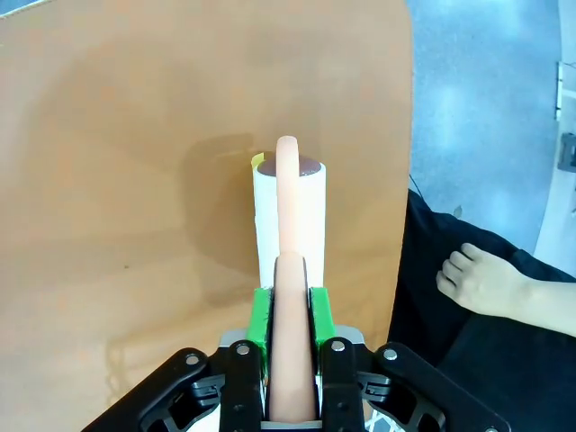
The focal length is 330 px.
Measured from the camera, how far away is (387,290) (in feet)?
1.126

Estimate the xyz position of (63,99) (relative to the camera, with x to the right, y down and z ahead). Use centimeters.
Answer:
(-13.3, -7.2, 15.3)

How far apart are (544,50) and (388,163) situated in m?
2.458

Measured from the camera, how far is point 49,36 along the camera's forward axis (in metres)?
0.132

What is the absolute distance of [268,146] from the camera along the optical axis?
8.78 inches

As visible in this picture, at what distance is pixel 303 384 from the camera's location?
101mm

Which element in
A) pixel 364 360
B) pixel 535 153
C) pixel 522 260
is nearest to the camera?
pixel 364 360

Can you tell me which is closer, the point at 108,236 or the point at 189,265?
the point at 108,236

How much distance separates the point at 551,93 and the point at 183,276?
277.4cm

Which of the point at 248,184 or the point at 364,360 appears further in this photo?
the point at 248,184

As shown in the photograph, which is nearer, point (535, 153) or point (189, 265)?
point (189, 265)

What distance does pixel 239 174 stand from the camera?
0.730 feet

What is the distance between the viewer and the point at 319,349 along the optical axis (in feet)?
0.359

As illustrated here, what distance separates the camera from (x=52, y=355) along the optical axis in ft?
0.679

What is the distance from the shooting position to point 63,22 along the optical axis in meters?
0.132

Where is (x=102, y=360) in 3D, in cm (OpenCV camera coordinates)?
(-15.8, 11.9, 23.0)

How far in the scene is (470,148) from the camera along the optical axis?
4.945 ft

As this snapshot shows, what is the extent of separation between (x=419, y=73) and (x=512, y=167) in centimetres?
114.2

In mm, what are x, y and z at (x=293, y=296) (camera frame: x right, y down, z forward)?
(3, 32, 134)

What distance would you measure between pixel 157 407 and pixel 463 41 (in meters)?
1.702

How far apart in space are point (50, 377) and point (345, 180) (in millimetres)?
315

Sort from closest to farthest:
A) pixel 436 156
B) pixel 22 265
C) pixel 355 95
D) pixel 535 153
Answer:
pixel 22 265, pixel 355 95, pixel 436 156, pixel 535 153

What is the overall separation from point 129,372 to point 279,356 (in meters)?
0.212
